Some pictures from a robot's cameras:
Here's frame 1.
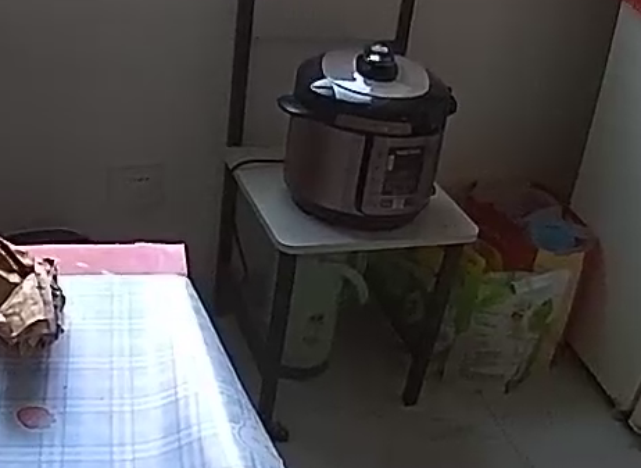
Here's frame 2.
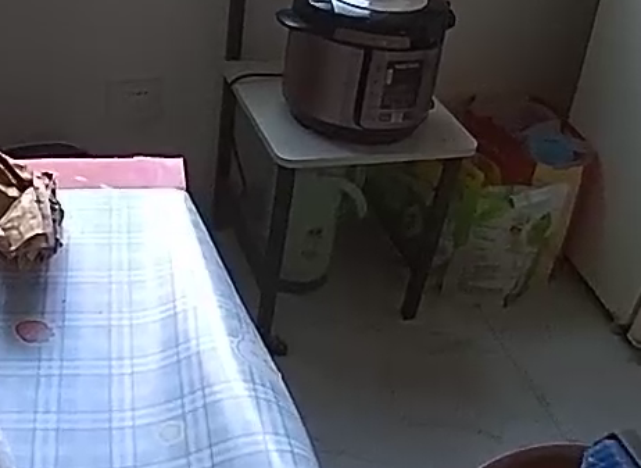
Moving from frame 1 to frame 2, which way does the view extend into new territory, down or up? down
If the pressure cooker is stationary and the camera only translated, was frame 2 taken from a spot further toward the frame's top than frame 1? no
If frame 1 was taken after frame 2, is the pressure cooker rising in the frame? no
